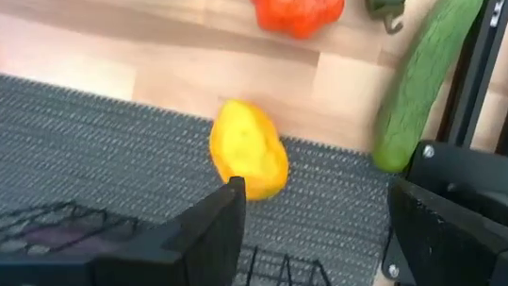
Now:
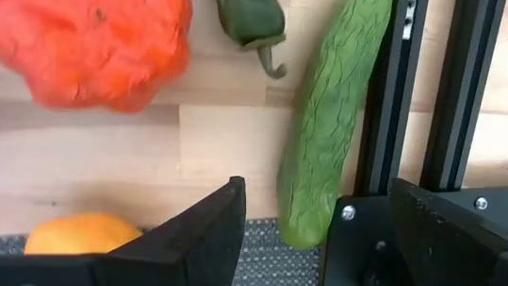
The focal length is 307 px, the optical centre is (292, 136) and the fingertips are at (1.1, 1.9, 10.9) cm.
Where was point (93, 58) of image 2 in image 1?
out of view
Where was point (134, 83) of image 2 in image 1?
[316, 13]
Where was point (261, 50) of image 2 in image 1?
[386, 15]
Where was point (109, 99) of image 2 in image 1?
[301, 19]
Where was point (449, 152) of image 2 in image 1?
out of view
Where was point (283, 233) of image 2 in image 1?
[373, 158]
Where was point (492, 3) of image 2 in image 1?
out of view
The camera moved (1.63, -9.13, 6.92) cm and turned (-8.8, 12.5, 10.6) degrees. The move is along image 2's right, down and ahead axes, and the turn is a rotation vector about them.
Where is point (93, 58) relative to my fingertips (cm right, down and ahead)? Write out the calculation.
In image 1: out of view, so can't triangulate
Estimated depth ≈ 11.1 cm
Right of the camera = (x − centre x) × depth / focal length = (93 − 292) × 11.1 / 307 = -7.2 cm
Down from the camera = (y − centre y) × depth / focal length = (58 − 136) × 11.1 / 307 = -2.8 cm
Offset = (right, down, depth) − fingertips = (-7.2, -2.8, 11.1) − (1.1, 1.9, 10.9) = (-8.3, -4.7, 0.2) cm
Would the fingertips close on that exact spot? no
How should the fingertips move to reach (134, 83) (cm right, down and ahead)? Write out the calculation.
In image 1: (316, 13)
Lens distortion: small
With the camera's turn undone = (316, 13) rotated by (8.8, -12.5, -10.6) degrees = (218, -44)
Parallax in y = -44 − 83 = -127 px
Pixels from centre = -44 − 136 = -180 px
Depth = (focal length × move down − pixels from centre × move ahead) / parallax = (307 × (-9.13) − (-180) × 6.92) / (-127) = (-2802.91 − (-1245.6)) / (-127) = -1557.31 / (-127) = 12.3 cm
Right of the camera = (x − centre x) × depth / focal length = (134 − 292) × 12.3 / 307 = -6.3 cm
Down from the camera = (y − centre y) × depth / focal length = (83 − 136) × 12.3 / 307 = -2.1 cm
Offset = (right, down, depth) − fingertips = (-6.3, -2.1, 12.3) − (1.1, 1.9, 10.9) = (-7.4, -4.0, 1.4) cm
Would the fingertips close on that exact spot? no
